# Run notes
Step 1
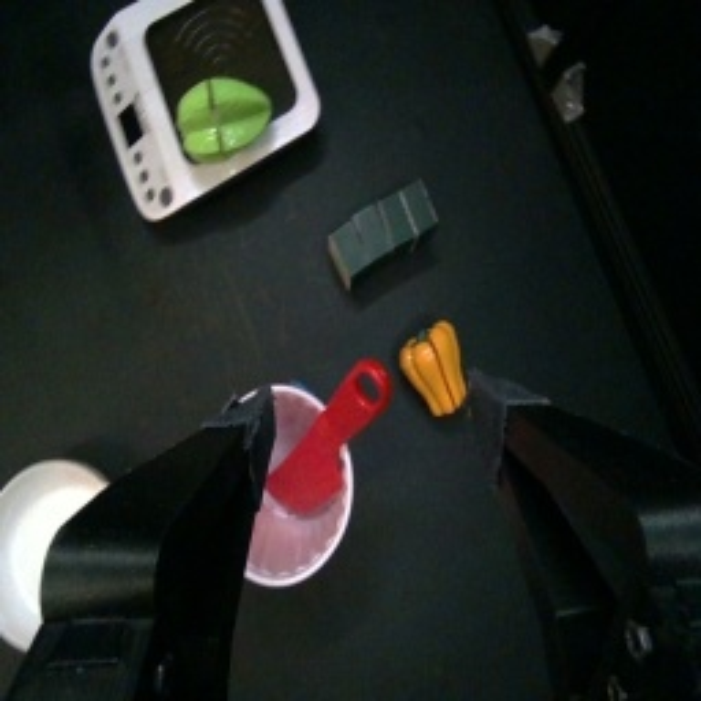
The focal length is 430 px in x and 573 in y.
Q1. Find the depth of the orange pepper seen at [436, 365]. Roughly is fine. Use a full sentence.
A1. The orange pepper seen at [436, 365] has a depth from the camera of 37 centimeters.

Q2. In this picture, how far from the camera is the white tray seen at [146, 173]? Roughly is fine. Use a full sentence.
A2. The camera sees the white tray seen at [146, 173] at a depth of 39 centimeters.

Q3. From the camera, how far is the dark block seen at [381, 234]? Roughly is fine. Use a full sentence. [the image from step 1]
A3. The dark block seen at [381, 234] lies at roughly 39 centimeters from the camera.

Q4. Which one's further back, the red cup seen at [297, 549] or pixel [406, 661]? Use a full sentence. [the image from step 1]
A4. Depth comparison of the red cup seen at [297, 549] and pixel [406, 661]: the farther is pixel [406, 661].

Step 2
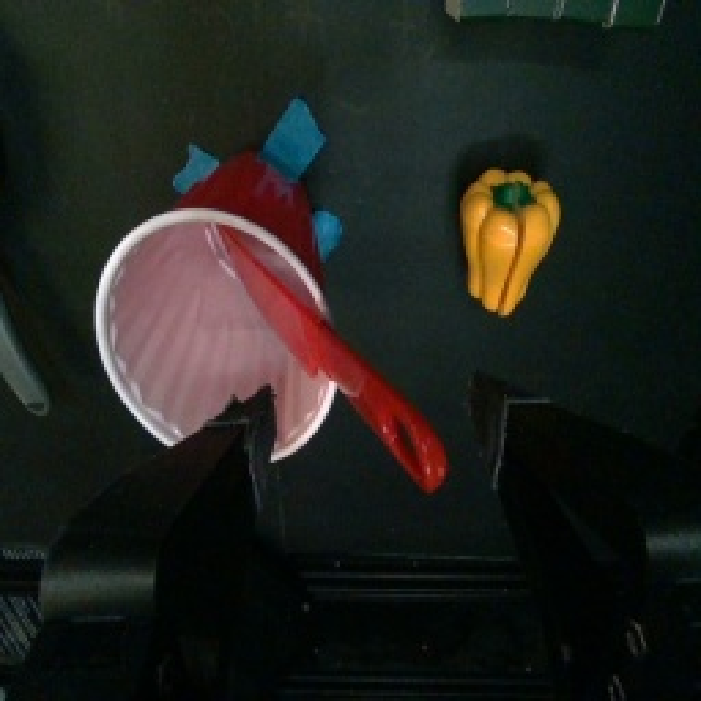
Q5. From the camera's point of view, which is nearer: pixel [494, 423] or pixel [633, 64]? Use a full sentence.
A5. When pixel [494, 423] and pixel [633, 64] are compared by distance to the camera, the closer is pixel [494, 423].

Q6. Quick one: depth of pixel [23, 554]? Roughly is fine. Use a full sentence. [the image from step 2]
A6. The z-distance from the camera to pixel [23, 554] is 43 centimeters.

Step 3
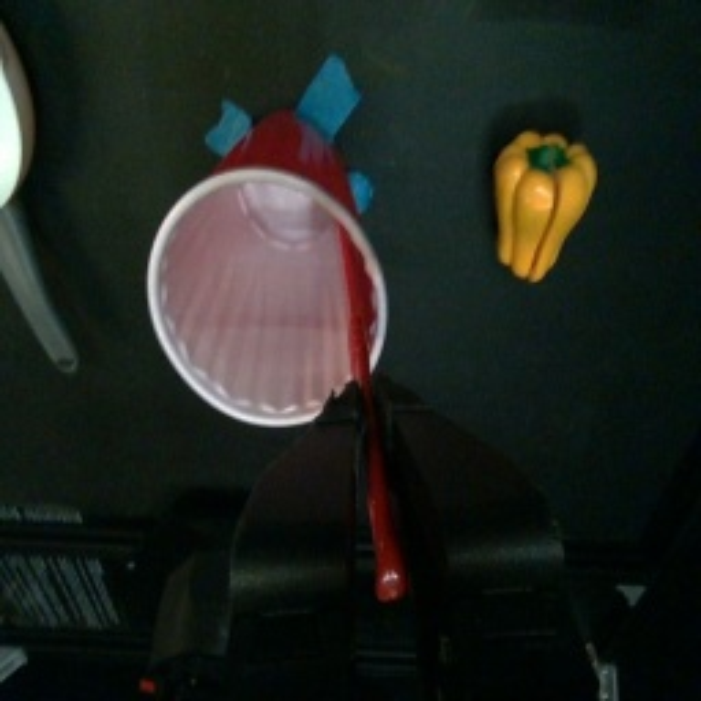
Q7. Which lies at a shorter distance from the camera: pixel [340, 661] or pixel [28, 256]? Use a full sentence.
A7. Between pixel [28, 256] and pixel [340, 661], the nearer to the camera turns out to be pixel [340, 661].

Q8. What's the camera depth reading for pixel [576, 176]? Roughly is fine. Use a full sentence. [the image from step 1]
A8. The camera depth at pixel [576, 176] is 44 centimeters.

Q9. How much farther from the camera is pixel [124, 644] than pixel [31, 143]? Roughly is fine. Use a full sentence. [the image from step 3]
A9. Measured from the camera, pixel [124, 644] sits behind pixel [31, 143] by 30 centimeters.

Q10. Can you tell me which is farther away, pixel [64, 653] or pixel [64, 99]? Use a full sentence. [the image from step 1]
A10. Of pixel [64, 653] and pixel [64, 99], the camera is farther from pixel [64, 99].

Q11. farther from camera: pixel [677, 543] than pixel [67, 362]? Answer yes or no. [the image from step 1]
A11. no

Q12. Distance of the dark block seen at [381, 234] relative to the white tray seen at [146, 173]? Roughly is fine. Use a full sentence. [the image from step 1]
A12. The dark block seen at [381, 234] lies at a distance from the white tray seen at [146, 173] of about 22 centimeters.

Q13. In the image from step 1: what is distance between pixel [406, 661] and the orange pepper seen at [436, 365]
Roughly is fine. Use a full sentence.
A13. Between pixel [406, 661] and the orange pepper seen at [436, 365], the distance is 20 centimeters.

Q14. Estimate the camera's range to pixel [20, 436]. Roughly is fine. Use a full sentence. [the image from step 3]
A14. The distance between the lens and pixel [20, 436] is 38 centimeters.

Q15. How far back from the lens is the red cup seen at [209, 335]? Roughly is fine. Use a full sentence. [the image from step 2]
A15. From the lens, the red cup seen at [209, 335] is about 24 centimeters away.

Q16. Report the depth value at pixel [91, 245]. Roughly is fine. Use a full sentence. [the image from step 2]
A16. Seen from the camera, pixel [91, 245] lies at a depth of 28 centimeters.

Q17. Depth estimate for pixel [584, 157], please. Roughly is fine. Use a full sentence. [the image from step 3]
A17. Relative to the camera, pixel [584, 157] sits at a depth of 23 centimeters.

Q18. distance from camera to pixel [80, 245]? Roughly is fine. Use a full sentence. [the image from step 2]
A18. Pixel [80, 245] appears at a camera distance of 28 centimeters.

